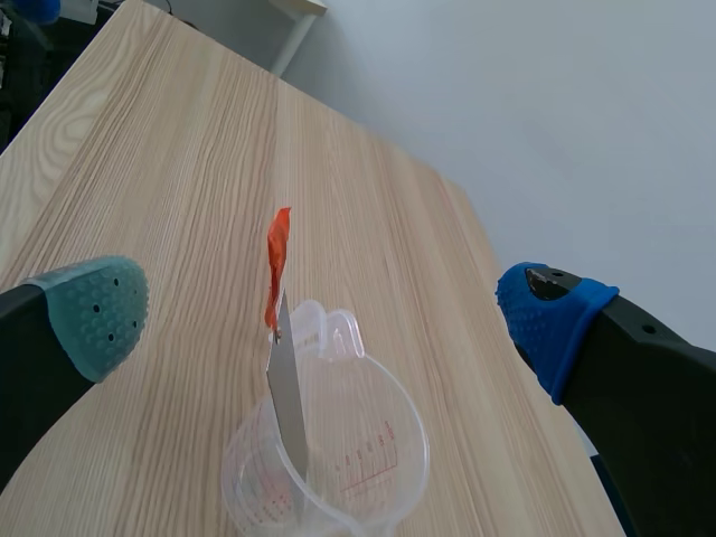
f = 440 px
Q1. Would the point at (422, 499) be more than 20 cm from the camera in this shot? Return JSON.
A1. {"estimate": true}

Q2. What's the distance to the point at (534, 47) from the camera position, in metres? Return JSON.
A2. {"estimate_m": 0.882}

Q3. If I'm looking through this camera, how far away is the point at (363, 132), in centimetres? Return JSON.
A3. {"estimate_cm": 70.7}

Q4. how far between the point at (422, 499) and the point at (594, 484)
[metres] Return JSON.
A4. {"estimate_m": 0.259}

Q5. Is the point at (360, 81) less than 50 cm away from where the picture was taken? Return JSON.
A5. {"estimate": false}

